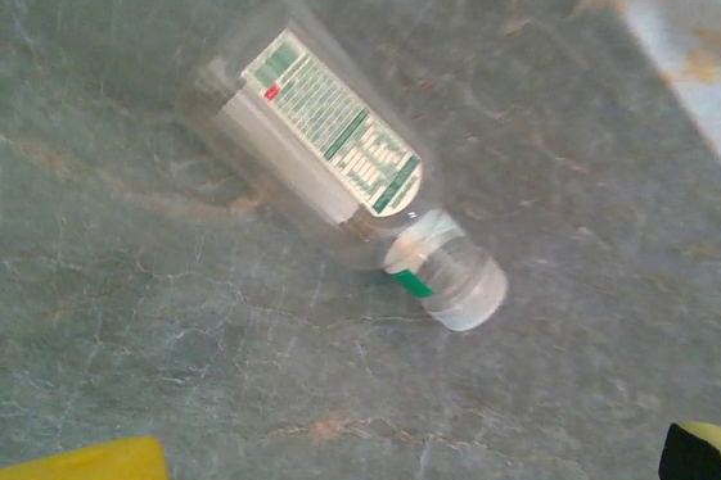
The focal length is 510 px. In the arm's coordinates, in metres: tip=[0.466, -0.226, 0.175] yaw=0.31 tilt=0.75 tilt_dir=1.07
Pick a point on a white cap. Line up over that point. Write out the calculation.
White cap: at (472, 308)
Where the gripper would land: (223, 356)
Error right in the picture ≈ 0.100 m
Error up in the picture ≈ 0.020 m
Picture right, in the arm's axes = (cos(yaw), sin(yaw)) = (cos(0.31), sin(0.31)) = (0.952, 0.305)
Picture up, in the arm's axes = (-sin(yaw), cos(yaw)) = (-0.305, 0.952)
Move = error right × picture right + error up × picture up = 0.100 × (0.952, 0.305) + 0.020 × (-0.305, 0.952) = (0.089, 0.050) m
New position = tip + move = (0.466, -0.226) + (0.089, 0.050) = (0.555, -0.176) m
Distance to move = √(0.089² + 0.050²) = 0.102 m
Lined up to begin with (within 0.02 m)? 0.102 ≥ 0.02, so no
